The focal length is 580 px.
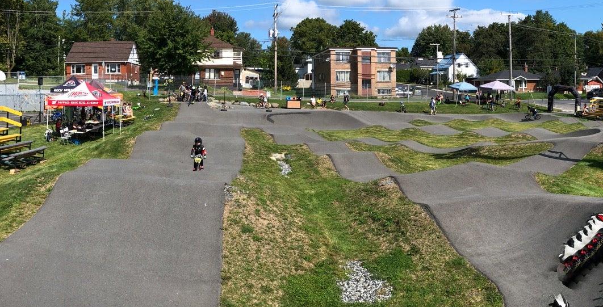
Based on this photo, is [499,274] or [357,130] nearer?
[499,274]

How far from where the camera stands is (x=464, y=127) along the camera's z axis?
43150 mm

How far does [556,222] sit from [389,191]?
20.5 feet

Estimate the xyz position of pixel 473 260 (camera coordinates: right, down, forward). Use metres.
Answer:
(4.34, 2.69, 14.05)

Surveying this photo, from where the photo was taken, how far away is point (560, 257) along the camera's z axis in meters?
12.9

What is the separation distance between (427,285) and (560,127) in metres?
34.2

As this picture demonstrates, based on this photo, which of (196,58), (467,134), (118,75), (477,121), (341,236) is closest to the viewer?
(341,236)

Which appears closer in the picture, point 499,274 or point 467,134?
point 499,274

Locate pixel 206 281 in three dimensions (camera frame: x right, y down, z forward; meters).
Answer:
(-2.01, 2.78, 12.89)

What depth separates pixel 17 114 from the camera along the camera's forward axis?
39199 millimetres

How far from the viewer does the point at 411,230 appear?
16.4 metres

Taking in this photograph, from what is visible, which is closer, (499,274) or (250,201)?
(499,274)

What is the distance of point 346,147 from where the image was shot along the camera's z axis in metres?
30.6

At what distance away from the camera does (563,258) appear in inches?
483

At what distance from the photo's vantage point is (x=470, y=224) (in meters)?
15.9

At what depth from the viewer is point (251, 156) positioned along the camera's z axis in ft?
87.7

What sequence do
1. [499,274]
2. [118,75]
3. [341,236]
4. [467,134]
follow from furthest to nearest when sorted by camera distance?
[118,75] → [467,134] → [341,236] → [499,274]

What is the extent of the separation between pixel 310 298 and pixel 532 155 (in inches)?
708

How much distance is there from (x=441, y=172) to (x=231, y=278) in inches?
401

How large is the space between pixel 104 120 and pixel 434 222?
2338cm

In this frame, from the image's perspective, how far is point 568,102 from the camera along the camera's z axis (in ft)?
229

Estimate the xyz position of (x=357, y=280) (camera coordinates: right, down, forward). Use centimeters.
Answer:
(142, 315, 1422)

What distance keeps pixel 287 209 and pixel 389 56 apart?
5397cm
